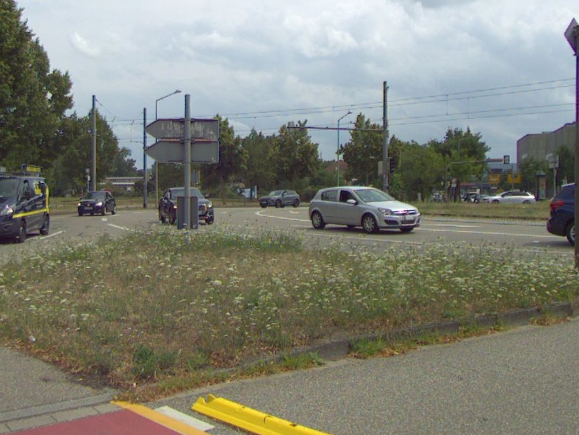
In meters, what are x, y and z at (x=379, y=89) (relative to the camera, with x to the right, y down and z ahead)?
(6.23, -8.82, 48.30)

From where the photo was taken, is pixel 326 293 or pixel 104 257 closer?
pixel 326 293

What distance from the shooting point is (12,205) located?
1767 centimetres

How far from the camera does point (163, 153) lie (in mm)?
14778

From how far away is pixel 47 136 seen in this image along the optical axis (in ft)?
138

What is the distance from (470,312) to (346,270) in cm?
136

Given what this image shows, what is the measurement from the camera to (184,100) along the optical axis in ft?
48.4

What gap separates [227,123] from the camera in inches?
2696

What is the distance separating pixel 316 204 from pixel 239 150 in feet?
146

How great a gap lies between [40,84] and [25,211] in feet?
81.5

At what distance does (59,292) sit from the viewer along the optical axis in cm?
775

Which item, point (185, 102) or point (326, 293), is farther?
point (185, 102)

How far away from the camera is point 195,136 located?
14940 millimetres

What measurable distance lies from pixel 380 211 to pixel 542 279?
1285 cm

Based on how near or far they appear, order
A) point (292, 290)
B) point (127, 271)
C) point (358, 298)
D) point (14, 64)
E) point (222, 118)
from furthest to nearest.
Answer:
1. point (222, 118)
2. point (14, 64)
3. point (127, 271)
4. point (292, 290)
5. point (358, 298)

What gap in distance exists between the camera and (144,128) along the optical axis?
1468 centimetres

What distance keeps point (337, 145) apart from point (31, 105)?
4743 cm

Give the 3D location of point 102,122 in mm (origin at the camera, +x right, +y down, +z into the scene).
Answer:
(-19138, -9313, 64197)

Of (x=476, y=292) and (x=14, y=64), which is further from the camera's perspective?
(x=14, y=64)

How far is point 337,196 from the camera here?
73.4 feet

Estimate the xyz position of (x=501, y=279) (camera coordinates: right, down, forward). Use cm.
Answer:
(249, 70, 855)

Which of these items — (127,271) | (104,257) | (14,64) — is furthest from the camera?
(14,64)

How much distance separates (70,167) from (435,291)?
203 feet
